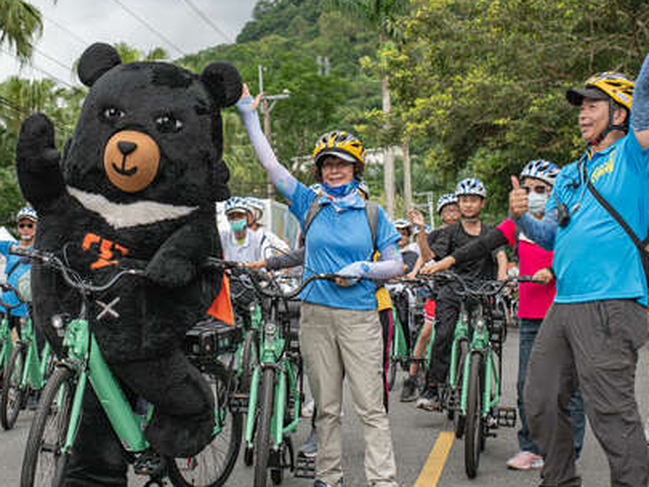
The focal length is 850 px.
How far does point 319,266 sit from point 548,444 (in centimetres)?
160

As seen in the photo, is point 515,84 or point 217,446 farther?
point 515,84

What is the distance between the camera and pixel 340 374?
4958 millimetres

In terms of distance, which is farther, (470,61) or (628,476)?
(470,61)

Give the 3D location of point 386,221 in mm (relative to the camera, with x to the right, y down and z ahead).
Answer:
(374, -131, 5156)

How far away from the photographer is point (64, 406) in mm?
4077

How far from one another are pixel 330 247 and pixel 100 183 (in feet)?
4.53

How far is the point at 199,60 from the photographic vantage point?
3566 centimetres

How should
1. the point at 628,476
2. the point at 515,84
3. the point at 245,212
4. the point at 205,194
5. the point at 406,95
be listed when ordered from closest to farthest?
the point at 628,476 < the point at 205,194 < the point at 245,212 < the point at 515,84 < the point at 406,95

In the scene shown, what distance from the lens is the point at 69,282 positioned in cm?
417

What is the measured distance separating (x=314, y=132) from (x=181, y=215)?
128ft

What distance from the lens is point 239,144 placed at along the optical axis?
141ft

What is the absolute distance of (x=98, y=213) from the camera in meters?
4.85

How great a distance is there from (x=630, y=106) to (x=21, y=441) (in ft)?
17.4

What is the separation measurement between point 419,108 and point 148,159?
58.6ft

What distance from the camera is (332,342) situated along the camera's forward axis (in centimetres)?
494

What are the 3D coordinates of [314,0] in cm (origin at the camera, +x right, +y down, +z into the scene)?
(-74, -1853, 6476)

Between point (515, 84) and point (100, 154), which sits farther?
point (515, 84)

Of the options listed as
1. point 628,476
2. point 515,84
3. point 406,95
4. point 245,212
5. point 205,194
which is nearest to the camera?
point 628,476

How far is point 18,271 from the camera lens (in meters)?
8.73

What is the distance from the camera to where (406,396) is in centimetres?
938

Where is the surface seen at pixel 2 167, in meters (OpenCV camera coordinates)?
(-14.93, -3.53, 38.97)

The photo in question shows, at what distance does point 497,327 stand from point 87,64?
3525 millimetres
